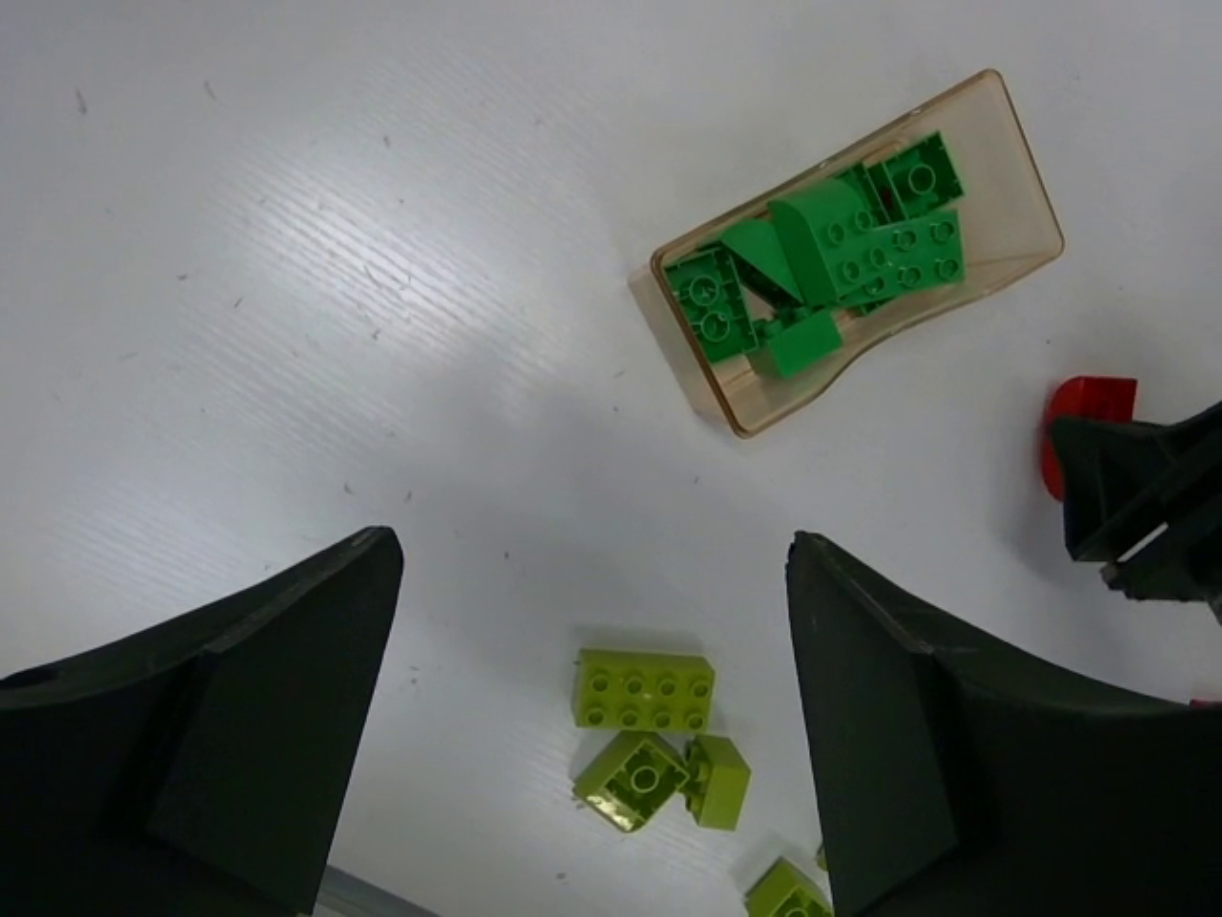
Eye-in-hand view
(1) Determine the physical width of the green brick at column 655, row 692. Give it in millimeters. Digits only.
Solution: 34
(2) What's the physical length of the green brick at column 655, row 692 (millimeters)? Digits only.
Solution: 64
(3) If you measured straight from the green brick at column 655, row 692 to the tan container at column 1012, row 230 with a ruler, what would you get (millimeters)? Digits only.
Solution: 281
